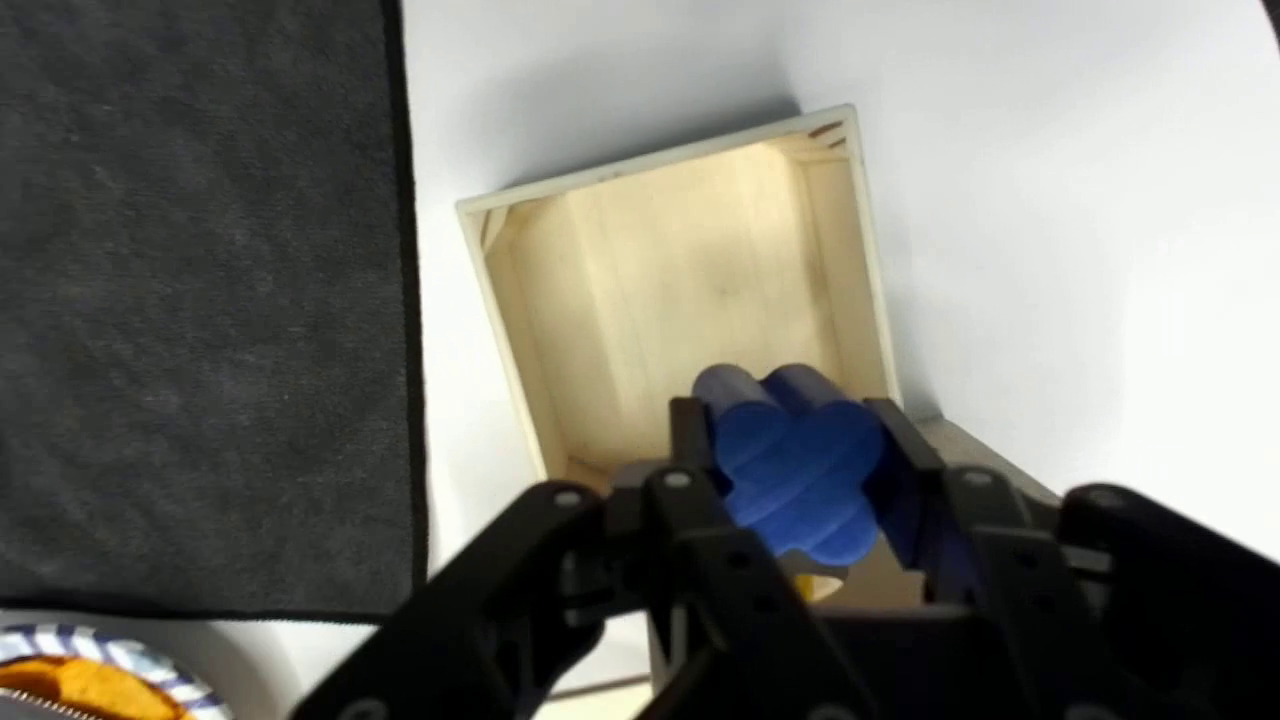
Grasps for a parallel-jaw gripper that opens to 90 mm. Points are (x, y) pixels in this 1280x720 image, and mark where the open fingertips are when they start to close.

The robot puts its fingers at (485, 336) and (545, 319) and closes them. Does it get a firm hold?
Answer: Yes

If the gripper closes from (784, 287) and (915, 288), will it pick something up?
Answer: Yes

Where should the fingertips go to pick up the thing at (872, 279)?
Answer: [[628, 122], [644, 204]]

